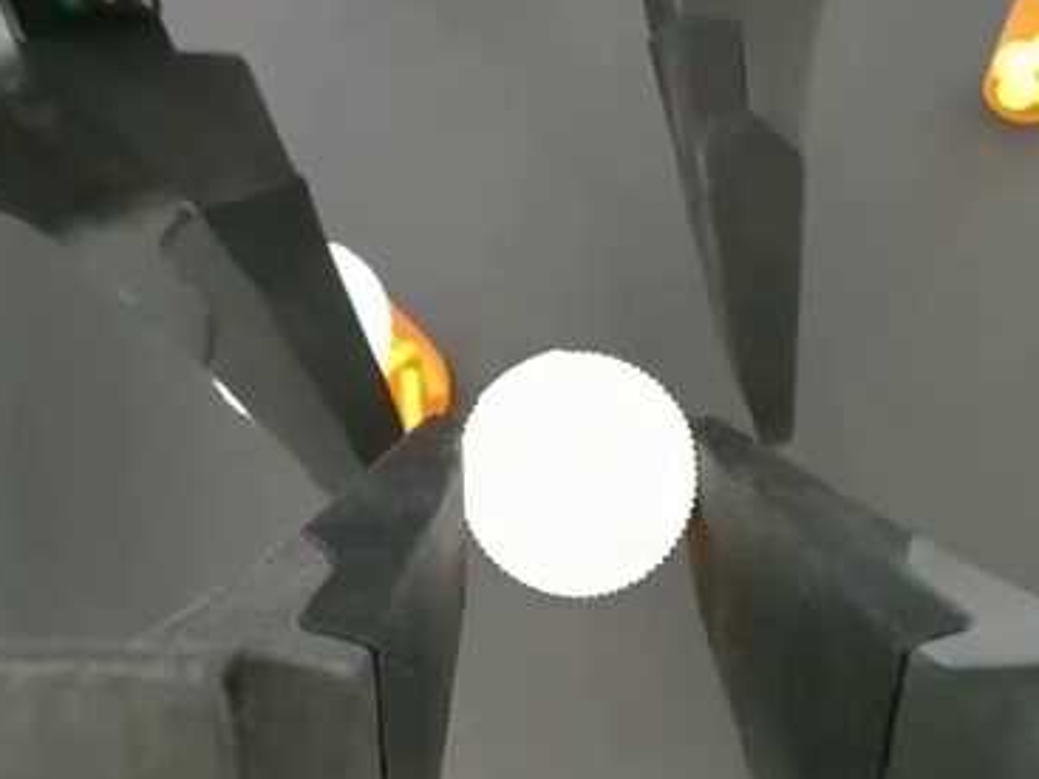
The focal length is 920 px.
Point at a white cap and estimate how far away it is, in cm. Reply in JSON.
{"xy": [578, 443], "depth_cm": 10.2}
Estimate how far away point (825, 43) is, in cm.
28.0
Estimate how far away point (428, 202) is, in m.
0.30
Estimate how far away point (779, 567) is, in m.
0.08
